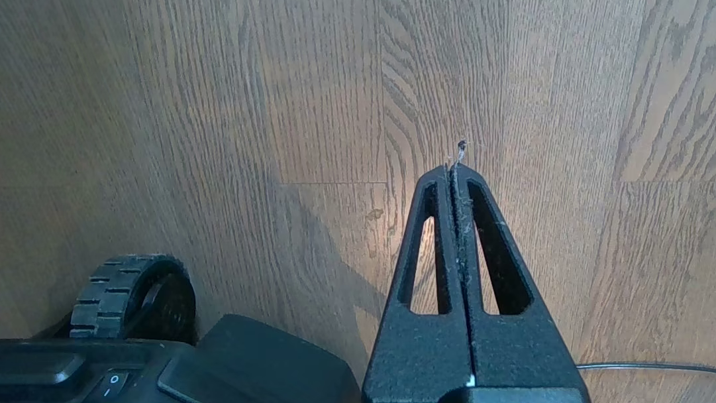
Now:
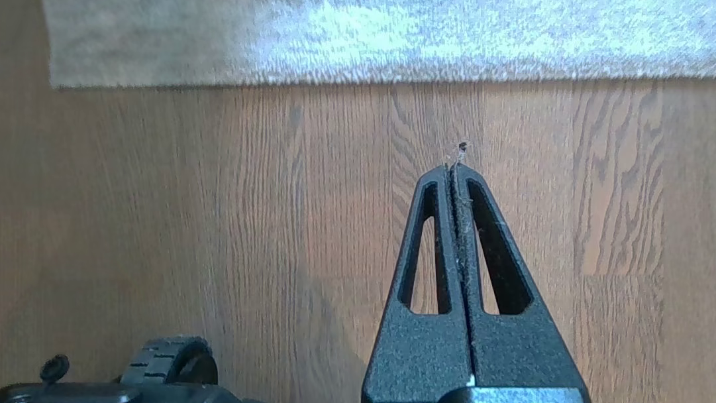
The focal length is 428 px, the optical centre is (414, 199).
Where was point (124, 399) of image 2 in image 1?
[61, 377]
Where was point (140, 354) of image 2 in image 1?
[89, 288]
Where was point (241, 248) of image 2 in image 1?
[190, 149]
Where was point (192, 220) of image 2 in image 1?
[117, 113]
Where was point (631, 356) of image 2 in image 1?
[661, 267]
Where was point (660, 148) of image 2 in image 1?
out of view
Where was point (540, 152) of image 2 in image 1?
[595, 16]
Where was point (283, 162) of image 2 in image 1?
[224, 30]
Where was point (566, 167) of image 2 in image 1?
[629, 38]
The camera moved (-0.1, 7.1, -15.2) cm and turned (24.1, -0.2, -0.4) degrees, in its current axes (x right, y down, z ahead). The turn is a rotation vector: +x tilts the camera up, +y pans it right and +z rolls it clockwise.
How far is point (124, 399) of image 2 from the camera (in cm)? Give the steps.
In image 1: (61, 377)
Lens distortion: small
Corrected for the turn = (61, 377) rotated by (-24.1, 0.2, 0.4) degrees = (-59, 648)
Shift in y = 648 - 399 = 249 px
Pixels from centre = 648 - 199 = 449 px
Depth = (focal length * move down - pixels from centre * move ahead) / shift = (428 * 7.1 - 449 * (-15.2)) / 249 = (3038.8 - (-6824.8)) / 249 = 9863.6 / 249 = 39.6 cm
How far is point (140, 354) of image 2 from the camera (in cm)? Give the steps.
In image 1: (89, 288)
Lens distortion: small
Corrected for the turn = (89, 288) rotated by (-24.1, 0.2, 0.4) degrees = (23, 504)
Shift in y = 504 - 354 = 150 px
Pixels from centre = 504 - 199 = 305 px
Depth = (focal length * move down - pixels from centre * move ahead) / shift = (428 * 7.1 - 305 * (-15.2)) / 150 = (3038.8 - (-4636)) / 150 = 7674.8 / 150 = 51.2 cm
